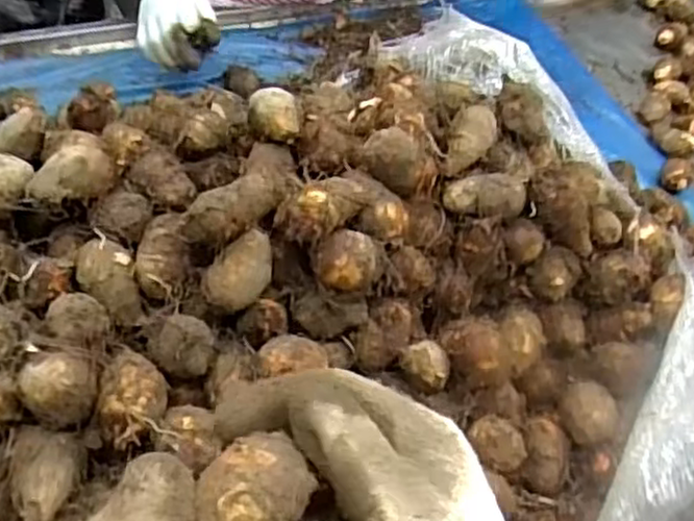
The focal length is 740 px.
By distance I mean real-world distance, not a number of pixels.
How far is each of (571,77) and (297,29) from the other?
0.374m

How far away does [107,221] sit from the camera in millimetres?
461

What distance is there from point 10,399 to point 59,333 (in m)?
0.043

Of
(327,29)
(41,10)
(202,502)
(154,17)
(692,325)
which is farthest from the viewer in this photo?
(41,10)

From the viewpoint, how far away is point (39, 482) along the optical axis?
15.19 inches

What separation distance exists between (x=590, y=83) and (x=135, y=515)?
34.61 inches

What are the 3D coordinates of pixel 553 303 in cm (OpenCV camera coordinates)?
(15.2, 3.2, 54.5)

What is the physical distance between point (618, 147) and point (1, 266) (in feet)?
2.332

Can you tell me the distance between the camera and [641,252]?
0.553 meters

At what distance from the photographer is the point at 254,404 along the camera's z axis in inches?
11.05

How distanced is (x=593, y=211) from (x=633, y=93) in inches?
20.06

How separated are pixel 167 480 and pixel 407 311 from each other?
9.99 inches

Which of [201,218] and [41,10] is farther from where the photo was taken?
[41,10]

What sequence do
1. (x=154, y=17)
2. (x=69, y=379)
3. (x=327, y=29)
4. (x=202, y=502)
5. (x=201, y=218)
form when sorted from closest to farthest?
(x=202, y=502) < (x=69, y=379) < (x=201, y=218) < (x=154, y=17) < (x=327, y=29)

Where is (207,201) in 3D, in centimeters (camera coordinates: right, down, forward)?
(-8.2, -3.5, 43.6)

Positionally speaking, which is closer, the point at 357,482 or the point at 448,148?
the point at 357,482

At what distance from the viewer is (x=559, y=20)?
108.0cm

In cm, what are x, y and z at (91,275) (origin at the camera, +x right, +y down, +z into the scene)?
(-15.3, 0.9, 44.3)

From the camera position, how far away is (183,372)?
42.6 centimetres

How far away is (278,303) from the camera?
0.468 metres

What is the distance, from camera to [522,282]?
562 mm

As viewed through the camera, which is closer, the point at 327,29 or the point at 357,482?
the point at 357,482

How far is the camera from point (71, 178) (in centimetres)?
45.1
